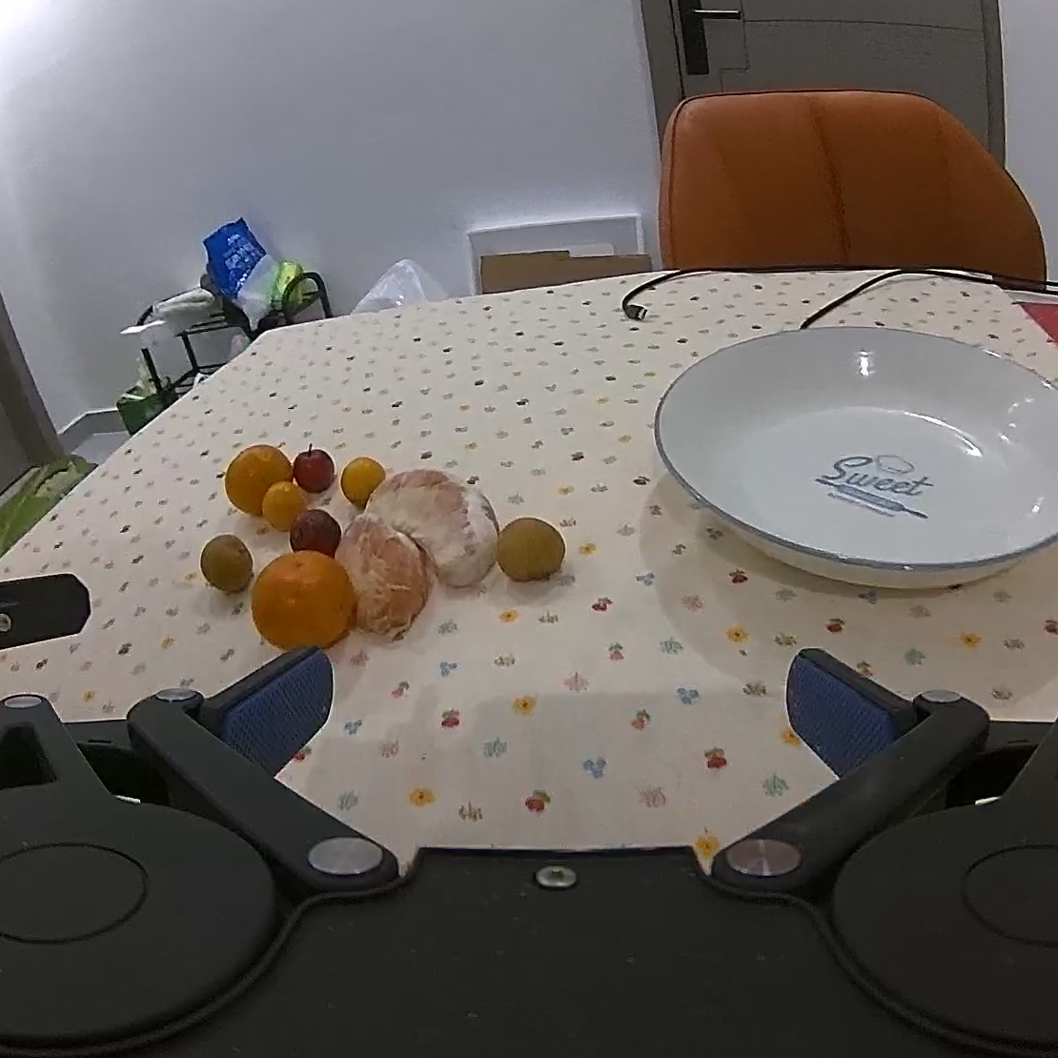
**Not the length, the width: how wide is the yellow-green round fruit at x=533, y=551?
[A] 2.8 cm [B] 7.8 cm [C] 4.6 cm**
A

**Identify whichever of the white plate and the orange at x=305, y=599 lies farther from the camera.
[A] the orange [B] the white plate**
B

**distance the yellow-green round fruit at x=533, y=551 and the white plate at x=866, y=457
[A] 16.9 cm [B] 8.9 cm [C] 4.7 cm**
A

